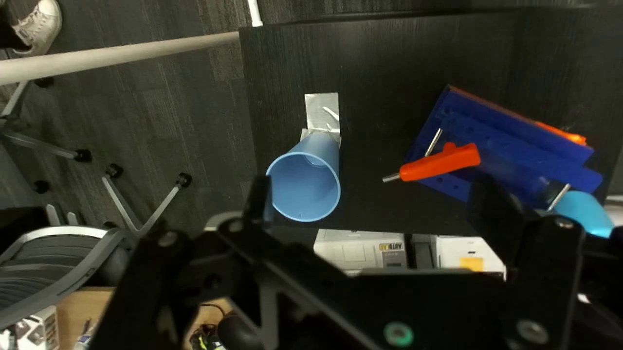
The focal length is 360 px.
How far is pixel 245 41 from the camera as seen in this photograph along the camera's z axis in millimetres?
523

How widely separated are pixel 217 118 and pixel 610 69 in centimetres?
171.1

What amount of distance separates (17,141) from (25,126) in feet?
0.756

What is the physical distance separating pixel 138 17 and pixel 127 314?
2012mm

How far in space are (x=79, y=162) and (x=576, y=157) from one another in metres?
2.509

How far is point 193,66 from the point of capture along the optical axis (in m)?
1.811

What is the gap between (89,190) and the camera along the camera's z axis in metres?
2.310

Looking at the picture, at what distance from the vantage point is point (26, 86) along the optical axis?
199.6 centimetres

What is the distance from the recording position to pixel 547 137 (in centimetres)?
47.6

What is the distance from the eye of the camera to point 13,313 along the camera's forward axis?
1176 millimetres

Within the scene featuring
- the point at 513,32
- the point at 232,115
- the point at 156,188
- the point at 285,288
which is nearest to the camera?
the point at 285,288

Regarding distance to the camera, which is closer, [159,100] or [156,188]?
[159,100]

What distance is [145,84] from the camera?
75.07 inches

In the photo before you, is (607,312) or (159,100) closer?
(607,312)

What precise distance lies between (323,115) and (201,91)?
4.886 feet

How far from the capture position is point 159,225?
2297 millimetres

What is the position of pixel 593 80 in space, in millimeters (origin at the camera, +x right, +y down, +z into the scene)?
(364, -124, 465)

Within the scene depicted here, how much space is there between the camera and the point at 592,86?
1.535 feet

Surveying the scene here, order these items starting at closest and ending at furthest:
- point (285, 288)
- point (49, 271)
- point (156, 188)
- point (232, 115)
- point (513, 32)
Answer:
point (285, 288), point (513, 32), point (49, 271), point (232, 115), point (156, 188)

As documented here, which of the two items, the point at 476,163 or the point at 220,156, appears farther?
the point at 220,156

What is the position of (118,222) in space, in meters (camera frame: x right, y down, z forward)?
(-1.300, 0.311, 2.377)

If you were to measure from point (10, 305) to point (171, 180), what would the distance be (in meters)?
1.029

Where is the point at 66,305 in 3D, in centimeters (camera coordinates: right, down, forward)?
(-94.3, 49.4, 136.8)
